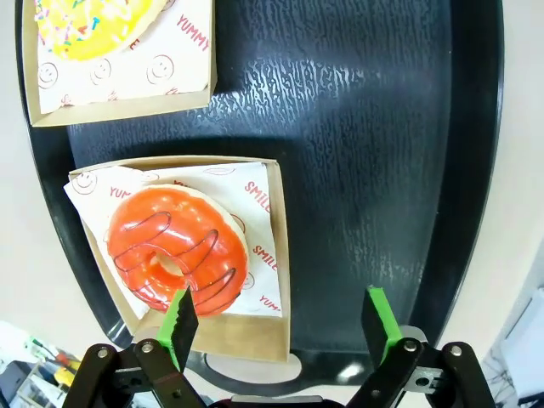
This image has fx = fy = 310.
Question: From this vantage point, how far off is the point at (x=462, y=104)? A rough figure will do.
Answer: 13cm

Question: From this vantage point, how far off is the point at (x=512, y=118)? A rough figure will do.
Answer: 14cm

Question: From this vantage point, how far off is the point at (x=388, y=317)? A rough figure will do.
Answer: 10cm

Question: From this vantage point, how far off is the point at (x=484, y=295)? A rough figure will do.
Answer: 20cm

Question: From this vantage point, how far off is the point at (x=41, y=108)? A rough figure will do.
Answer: 15cm

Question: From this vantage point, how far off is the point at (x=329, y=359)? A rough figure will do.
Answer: 24cm

